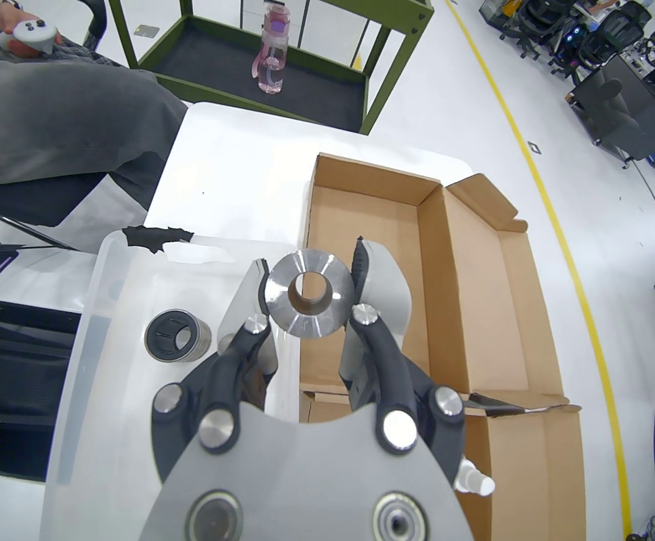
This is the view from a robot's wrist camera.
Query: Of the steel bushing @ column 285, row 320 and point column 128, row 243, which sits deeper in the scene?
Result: Point column 128, row 243 is the more distant one.
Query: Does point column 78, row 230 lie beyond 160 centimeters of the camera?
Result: nope
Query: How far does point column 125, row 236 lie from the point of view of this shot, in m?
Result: Roughly 0.245 meters from the viewpoint.
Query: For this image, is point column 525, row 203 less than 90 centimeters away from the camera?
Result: nope
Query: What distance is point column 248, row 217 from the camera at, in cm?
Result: Its depth is about 38.2 centimeters.
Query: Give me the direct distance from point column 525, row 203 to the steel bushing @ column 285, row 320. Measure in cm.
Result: My estimate is 201.0 centimeters.
